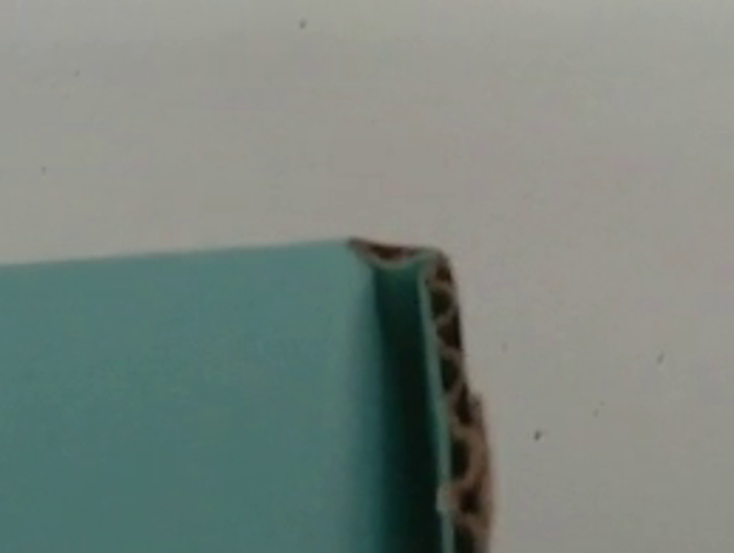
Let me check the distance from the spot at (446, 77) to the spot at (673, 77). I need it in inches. roughly 1.9 in
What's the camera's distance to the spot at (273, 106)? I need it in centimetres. I'd estimate 24.7 cm.
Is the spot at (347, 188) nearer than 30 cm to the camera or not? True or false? true
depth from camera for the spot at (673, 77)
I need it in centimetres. 23.5 cm.
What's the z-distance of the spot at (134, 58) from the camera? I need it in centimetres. Roughly 26.0 cm from the viewpoint.
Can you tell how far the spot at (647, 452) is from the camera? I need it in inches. About 7.8 in.
